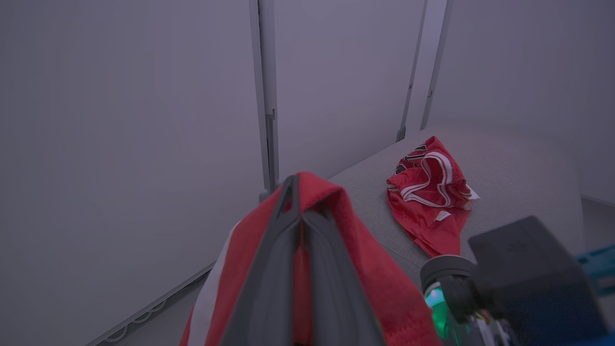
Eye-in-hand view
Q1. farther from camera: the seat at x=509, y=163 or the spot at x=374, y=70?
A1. spot at x=374, y=70

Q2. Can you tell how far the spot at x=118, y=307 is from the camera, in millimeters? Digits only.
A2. 537

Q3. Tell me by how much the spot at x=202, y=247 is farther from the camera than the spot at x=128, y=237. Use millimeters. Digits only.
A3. 159

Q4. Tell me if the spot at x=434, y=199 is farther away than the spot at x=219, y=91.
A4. no

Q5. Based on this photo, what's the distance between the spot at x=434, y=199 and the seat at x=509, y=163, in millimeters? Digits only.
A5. 418

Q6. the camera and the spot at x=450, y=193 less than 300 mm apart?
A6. no

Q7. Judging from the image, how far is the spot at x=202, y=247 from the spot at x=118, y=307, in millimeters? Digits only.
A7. 225

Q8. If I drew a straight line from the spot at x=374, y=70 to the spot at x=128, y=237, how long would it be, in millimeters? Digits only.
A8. 1081

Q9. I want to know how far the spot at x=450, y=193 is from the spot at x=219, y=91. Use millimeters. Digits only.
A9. 558

